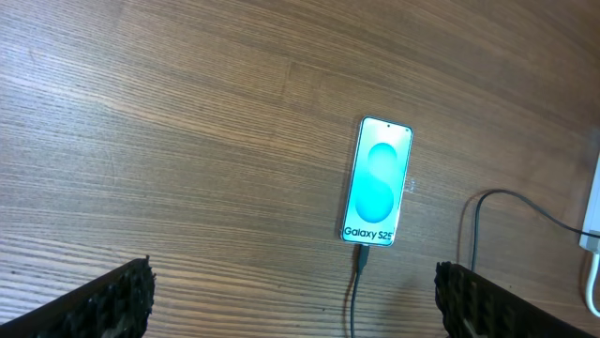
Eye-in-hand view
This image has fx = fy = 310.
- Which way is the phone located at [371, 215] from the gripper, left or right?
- Right.
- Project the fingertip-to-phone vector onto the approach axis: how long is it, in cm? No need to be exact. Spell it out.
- Twenty-three centimetres.
